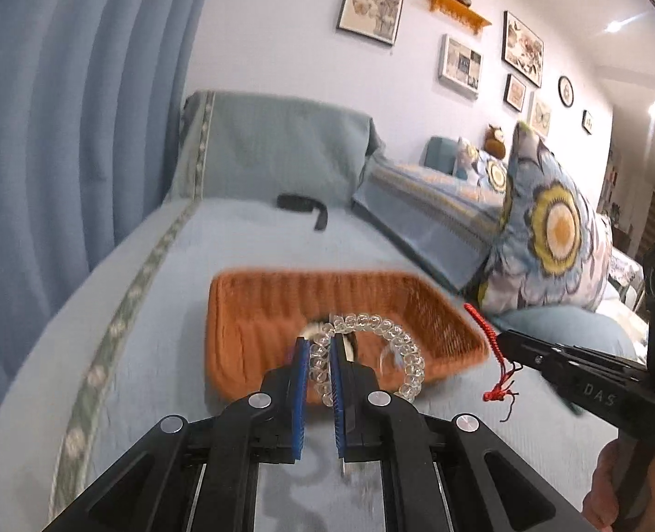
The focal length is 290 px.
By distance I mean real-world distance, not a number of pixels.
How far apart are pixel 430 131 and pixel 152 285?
4.862 ft

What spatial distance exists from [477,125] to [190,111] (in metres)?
1.54

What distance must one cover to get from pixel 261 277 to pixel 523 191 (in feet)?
1.56

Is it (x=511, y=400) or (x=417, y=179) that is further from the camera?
(x=417, y=179)

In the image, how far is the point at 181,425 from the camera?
0.199 ft

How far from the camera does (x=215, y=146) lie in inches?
38.13

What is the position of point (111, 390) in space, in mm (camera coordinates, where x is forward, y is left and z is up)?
(199, 212, -121)

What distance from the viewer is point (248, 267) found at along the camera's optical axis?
1.621 ft

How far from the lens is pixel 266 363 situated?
27.4 centimetres

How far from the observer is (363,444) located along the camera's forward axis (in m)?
0.06

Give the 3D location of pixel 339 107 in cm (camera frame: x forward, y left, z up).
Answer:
(108.4, -5.6, 67.9)

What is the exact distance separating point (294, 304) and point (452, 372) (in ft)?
0.68

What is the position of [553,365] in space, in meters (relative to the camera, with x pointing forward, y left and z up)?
(0.120, -0.133, -0.057)

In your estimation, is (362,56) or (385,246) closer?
(385,246)

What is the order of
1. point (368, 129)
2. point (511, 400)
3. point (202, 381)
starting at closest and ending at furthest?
point (202, 381) < point (511, 400) < point (368, 129)

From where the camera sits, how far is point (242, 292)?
1.092 ft

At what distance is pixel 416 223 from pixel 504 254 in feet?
1.12

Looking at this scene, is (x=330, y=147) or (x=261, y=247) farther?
(x=330, y=147)

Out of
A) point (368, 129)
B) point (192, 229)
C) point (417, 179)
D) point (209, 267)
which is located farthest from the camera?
point (368, 129)

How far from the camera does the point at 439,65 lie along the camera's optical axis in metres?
1.18

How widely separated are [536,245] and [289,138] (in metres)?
0.94

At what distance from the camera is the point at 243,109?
96.8 centimetres

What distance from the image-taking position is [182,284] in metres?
0.40
